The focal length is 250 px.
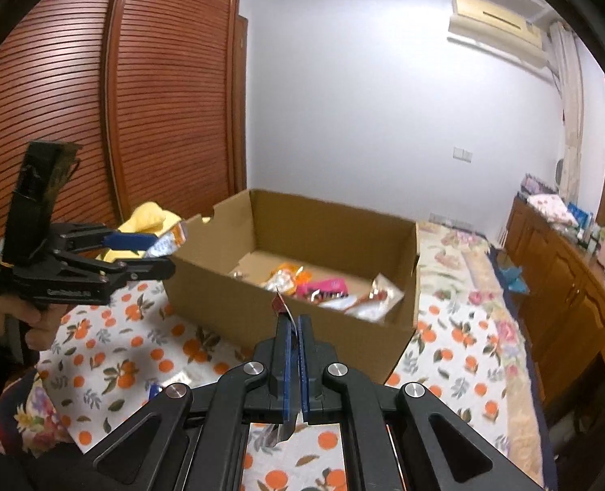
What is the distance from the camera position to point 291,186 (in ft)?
7.71

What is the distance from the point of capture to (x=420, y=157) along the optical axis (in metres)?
1.79

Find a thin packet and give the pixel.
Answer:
[279,307]

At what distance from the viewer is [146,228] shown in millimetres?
661

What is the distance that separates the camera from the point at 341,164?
207.1 cm

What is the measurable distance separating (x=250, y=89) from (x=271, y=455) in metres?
2.52

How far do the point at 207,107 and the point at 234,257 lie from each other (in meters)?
0.96

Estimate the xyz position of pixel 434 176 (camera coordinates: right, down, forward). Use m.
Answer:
(1.100, -0.583, 1.815)

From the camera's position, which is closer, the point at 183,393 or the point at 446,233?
the point at 183,393

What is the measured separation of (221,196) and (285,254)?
975 mm

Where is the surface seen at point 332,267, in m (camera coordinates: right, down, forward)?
(0.056, 0.041, 0.458)

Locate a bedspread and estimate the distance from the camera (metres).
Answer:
[137,350], 0.263 metres

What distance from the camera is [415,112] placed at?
1.63m

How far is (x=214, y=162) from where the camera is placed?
1.19 meters

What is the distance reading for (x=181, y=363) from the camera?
0.26m

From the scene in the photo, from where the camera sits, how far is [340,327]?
0.663 ft

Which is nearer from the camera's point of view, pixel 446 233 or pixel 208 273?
pixel 208 273

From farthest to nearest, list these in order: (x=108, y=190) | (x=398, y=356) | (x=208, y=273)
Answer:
(x=108, y=190) > (x=208, y=273) > (x=398, y=356)

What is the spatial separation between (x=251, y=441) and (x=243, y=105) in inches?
94.67
